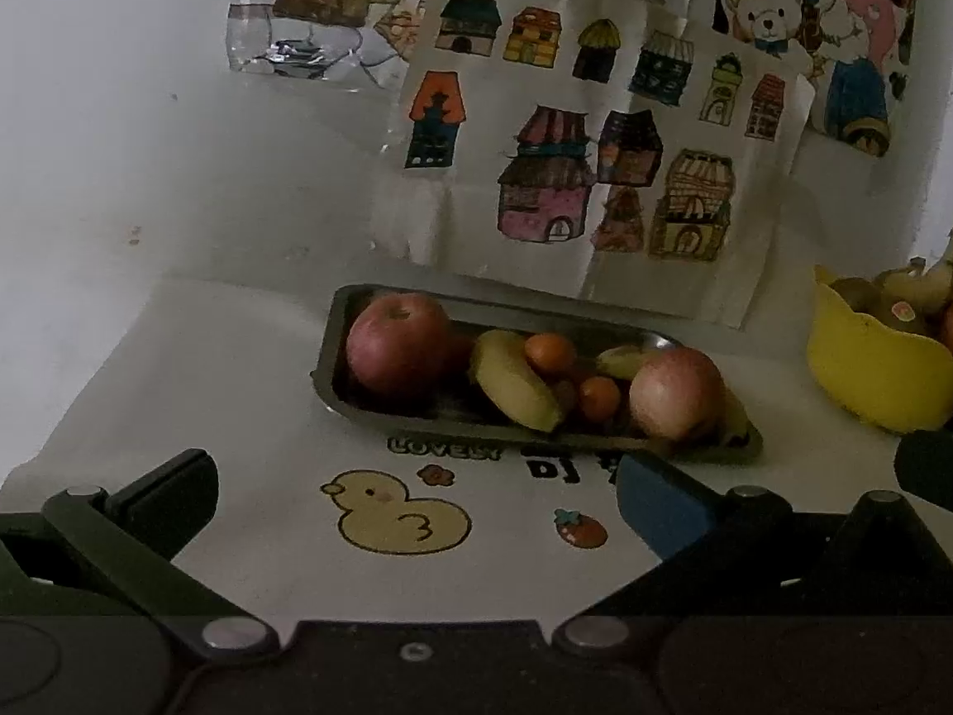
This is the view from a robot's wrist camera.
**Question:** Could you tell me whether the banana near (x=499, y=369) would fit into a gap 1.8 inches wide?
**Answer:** Yes.

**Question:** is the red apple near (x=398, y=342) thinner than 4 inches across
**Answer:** Yes.

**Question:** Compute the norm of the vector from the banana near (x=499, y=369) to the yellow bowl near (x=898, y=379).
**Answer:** ~13.9 inches.

